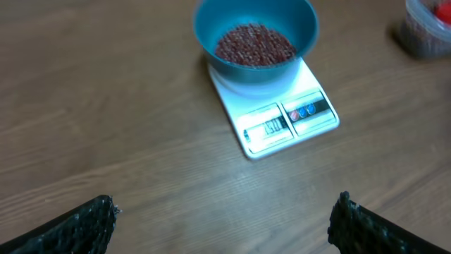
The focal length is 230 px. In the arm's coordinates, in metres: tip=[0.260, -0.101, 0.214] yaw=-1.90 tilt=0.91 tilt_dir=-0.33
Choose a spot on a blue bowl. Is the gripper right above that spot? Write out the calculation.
Blue bowl: at (287, 16)
Going straight down, the gripper lands at: (225, 229)
Offset right in the picture ≈ 0.095 m
Offset up in the picture ≈ 0.302 m
Picture right, in the arm's axes = (cos(yaw), sin(yaw)) = (cos(-1.90), sin(-1.90)) = (-0.323, -0.946)
Picture up, in the arm's axes = (-sin(yaw), cos(yaw)) = (0.946, -0.323)
Move = offset right × picture right + offset up × picture up = 0.095 × (-0.323, -0.946) + 0.302 × (0.946, -0.323) = (0.255, -0.187) m
Target = tip + move = (0.260, -0.101) + (0.255, -0.187) = (0.515, -0.288) m
Distance to move = √(0.255² + (-0.187)²) = 0.316 m
Lined up (within 0.02 m)? 0.316 ≥ 0.02, so no
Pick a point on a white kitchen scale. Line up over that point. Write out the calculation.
White kitchen scale: at (280, 111)
Going straight down, the gripper lands at: (225, 229)
Offset right in the picture ≈ 0.083 m
Offset up in the picture ≈ 0.160 m
Picture right, in the arm's axes = (cos(yaw), sin(yaw)) = (cos(-1.90), sin(-1.90)) = (-0.323, -0.946)
Picture up, in the arm's axes = (-sin(yaw), cos(yaw)) = (0.946, -0.323)
Move = offset right × picture right + offset up × picture up = 0.083 × (-0.323, -0.946) + 0.160 × (0.946, -0.323) = (0.125, -0.130) m
Target = tip + move = (0.260, -0.101) + (0.125, -0.130) = (0.385, -0.231) m
Distance to move = √(0.125² + (-0.130)²) = 0.180 m
Lined up before the move (within 0.02 m)? 0.180 ≥ 0.02, so no
